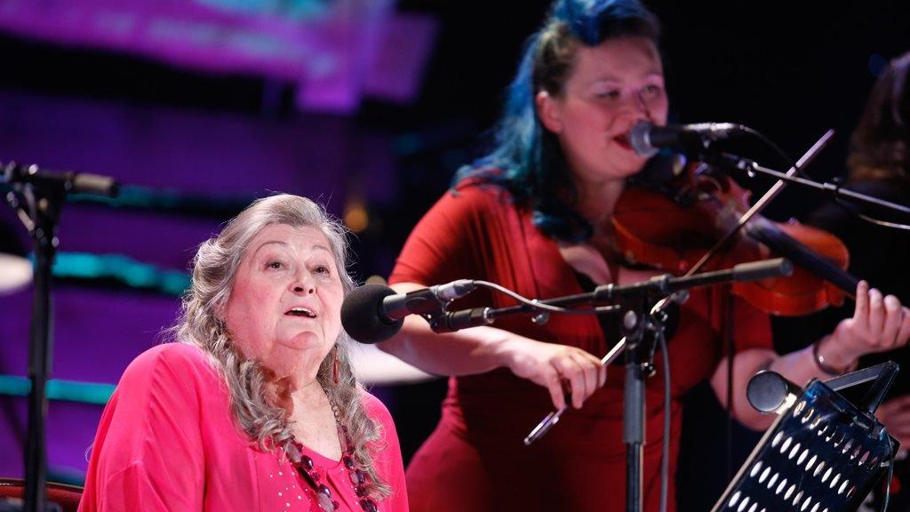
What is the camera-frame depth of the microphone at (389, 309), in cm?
567.1
